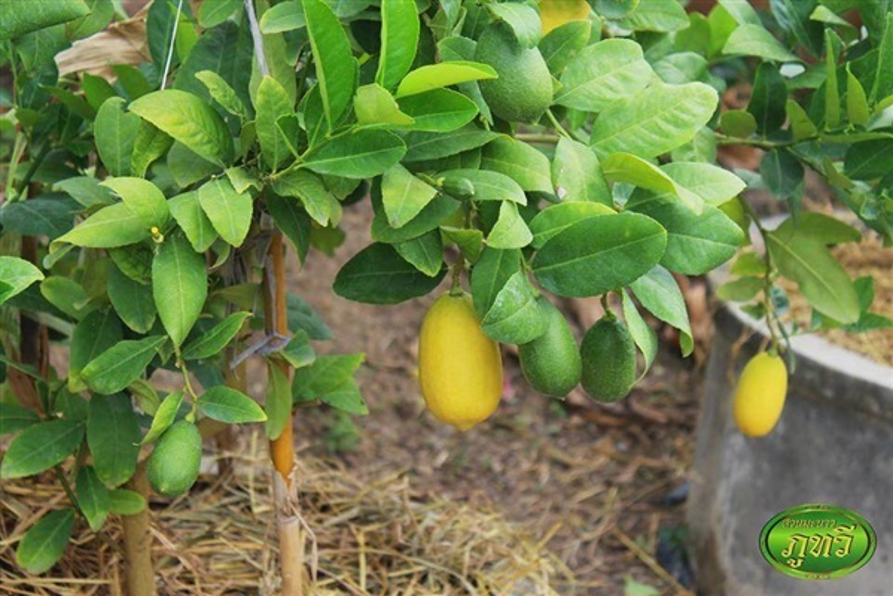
How far is the ripening lemon at (x=459, y=364) from me, looking through this camera?
A) 230.3 centimeters
B) 475.6 centimeters
C) 111.5 centimeters
Answer: C) 111.5 centimeters
What's the distance between the green lemon at (x=551, y=356) and the ripening lemon at (x=459, y=364)?
A) 6.8 centimeters
B) 12.7 centimeters
Answer: A) 6.8 centimeters
Depth to the green lemon at (x=551, y=356), please.
A) 107.4 centimeters
B) 155.2 centimeters
Answer: A) 107.4 centimeters
Tell me which of the spot at (x=149, y=200) and the spot at (x=121, y=504) sits nearer to the lens.
A) the spot at (x=121, y=504)
B) the spot at (x=149, y=200)
Answer: B) the spot at (x=149, y=200)
distance from camera to the green leaf at (x=600, y=255)?
A) 22.4 centimeters
B) 230.2 centimeters
C) 48.7 centimeters
D) 105.9 centimeters
Answer: D) 105.9 centimeters
Need depth of the spot at (x=375, y=282) from the camera.
A) 250.1 centimeters
B) 116.5 centimeters
C) 54.2 centimeters
D) 537.2 centimeters
Answer: B) 116.5 centimeters
